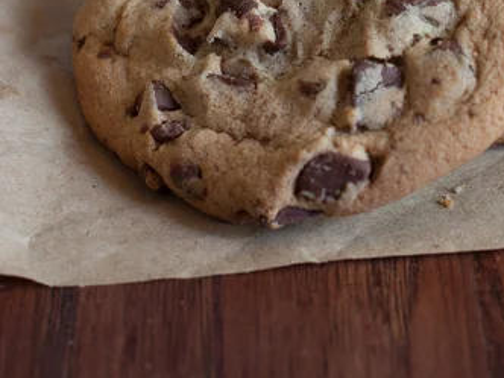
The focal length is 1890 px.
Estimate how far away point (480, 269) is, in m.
0.37
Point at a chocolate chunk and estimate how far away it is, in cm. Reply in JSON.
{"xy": [330, 176], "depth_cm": 36.0}
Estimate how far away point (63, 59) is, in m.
0.41
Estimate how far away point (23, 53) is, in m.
0.41
